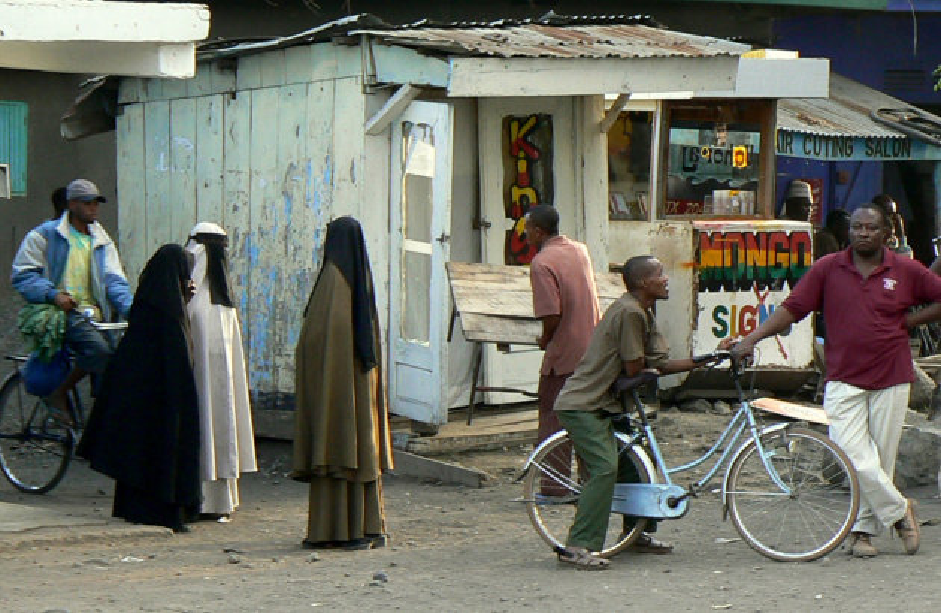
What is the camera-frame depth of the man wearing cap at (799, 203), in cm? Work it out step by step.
Opposite edges: (798, 179), (798, 221)
Actual size parallel to the image plane ≈ 34.9 cm
Apparent size = 221 − 179 = 42 px
Focal length ≈ 3210 px
Distance = focal length × actual size ÷ apparent size = 3210 × 34.9 ÷ 42 = 2667.4 cm
